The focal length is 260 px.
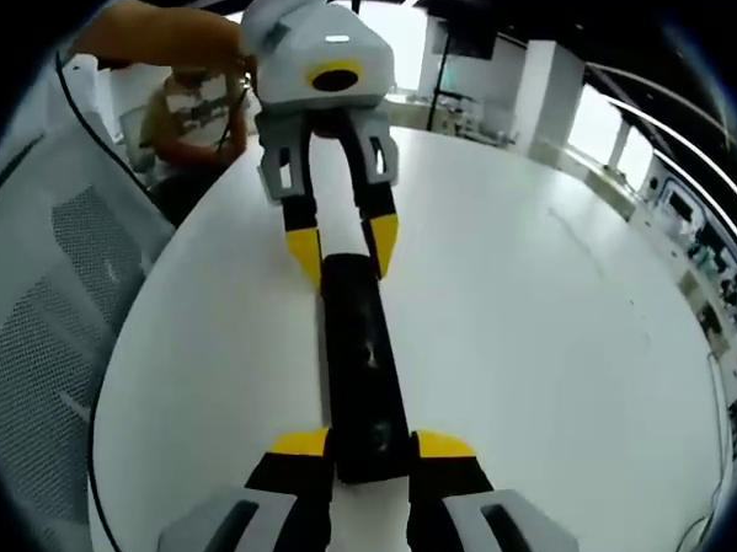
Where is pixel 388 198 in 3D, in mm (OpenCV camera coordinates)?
(13, -54, 174)

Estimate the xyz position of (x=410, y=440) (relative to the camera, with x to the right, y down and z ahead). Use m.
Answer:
(0.019, 0.074, 0.099)

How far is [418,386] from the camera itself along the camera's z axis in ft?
0.472

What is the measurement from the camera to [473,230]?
11.08 inches

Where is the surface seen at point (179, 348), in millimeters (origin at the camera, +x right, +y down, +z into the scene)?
(-134, 47, 142)

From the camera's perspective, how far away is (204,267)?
0.660 feet

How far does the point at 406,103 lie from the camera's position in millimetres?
1715

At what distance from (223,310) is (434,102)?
196.1 centimetres

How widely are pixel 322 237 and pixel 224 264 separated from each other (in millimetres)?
95

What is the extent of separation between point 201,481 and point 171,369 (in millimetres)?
78

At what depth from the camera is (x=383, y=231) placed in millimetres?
179

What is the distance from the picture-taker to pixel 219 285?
188 mm

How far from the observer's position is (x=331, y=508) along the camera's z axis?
8.9cm

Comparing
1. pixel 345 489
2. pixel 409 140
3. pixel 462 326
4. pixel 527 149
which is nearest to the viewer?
pixel 345 489

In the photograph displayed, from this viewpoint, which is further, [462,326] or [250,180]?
[250,180]

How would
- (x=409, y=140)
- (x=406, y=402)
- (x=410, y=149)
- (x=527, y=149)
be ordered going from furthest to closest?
(x=527, y=149), (x=409, y=140), (x=410, y=149), (x=406, y=402)

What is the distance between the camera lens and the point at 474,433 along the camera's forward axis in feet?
0.401

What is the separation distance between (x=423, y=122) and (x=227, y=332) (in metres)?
2.137

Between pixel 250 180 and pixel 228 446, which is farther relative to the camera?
pixel 250 180

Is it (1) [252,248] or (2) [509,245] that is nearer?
(1) [252,248]

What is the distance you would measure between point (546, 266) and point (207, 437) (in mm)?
351

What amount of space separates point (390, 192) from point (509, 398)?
0.162 meters

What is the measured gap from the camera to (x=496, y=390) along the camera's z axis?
0.143m
